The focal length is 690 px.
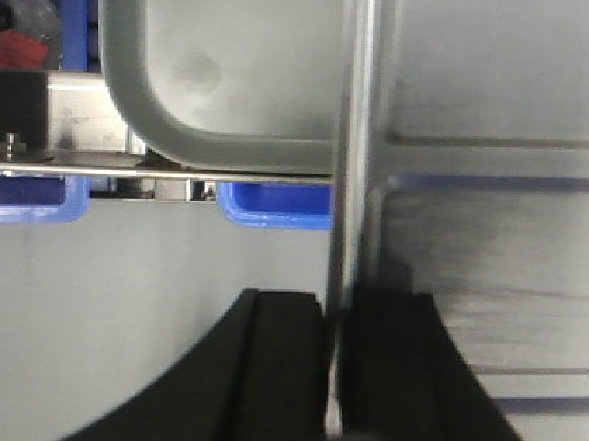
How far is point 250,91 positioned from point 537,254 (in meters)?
0.158

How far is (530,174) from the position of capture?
4.74 inches

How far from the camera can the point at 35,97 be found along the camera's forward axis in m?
0.296

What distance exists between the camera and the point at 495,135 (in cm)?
11.8

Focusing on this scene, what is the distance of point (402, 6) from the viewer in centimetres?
11.0

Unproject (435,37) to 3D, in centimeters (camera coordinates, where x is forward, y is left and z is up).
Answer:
(11.2, -2.3, 3.0)

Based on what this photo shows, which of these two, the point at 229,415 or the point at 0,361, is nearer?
the point at 229,415

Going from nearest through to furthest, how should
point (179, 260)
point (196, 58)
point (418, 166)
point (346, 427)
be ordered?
point (346, 427)
point (418, 166)
point (196, 58)
point (179, 260)

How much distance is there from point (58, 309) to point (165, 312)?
167mm

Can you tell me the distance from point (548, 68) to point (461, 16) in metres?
0.018

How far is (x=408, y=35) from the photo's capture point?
0.365ft

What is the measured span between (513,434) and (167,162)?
0.689ft

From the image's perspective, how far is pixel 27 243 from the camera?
113.1 centimetres

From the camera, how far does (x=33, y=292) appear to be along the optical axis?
1137 mm

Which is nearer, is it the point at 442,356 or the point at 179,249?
the point at 442,356

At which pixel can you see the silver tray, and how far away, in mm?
[578, 166], 121 mm

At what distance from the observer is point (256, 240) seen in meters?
1.100

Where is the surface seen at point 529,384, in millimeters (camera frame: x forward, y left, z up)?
(135, -45, -32)
